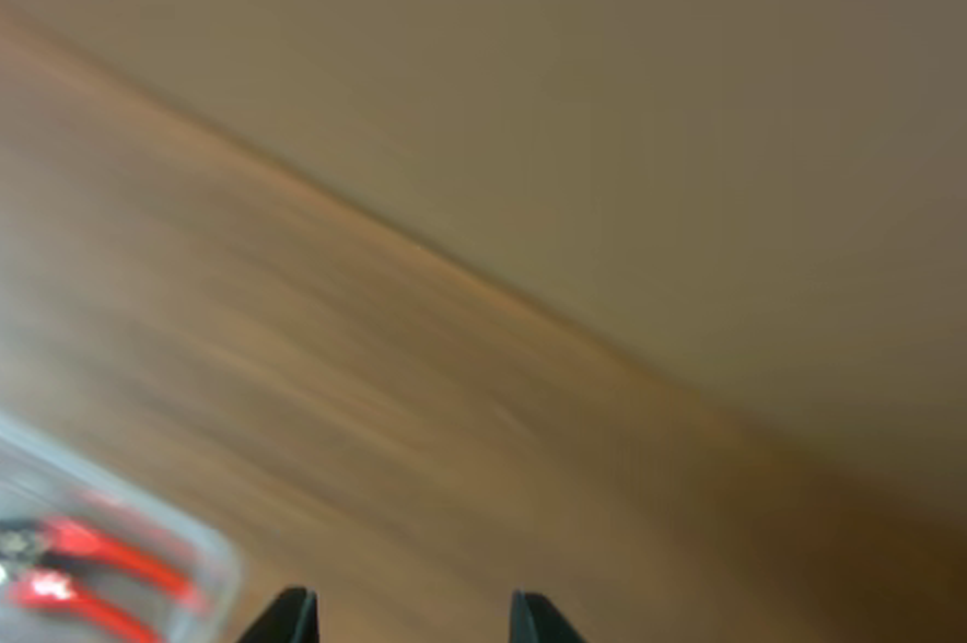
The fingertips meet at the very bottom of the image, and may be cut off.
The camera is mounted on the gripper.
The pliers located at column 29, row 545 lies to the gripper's left.
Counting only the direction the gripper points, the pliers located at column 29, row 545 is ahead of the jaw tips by 0.261 m.
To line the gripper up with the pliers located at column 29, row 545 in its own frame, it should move 0.229 m left and 0.202 m down.
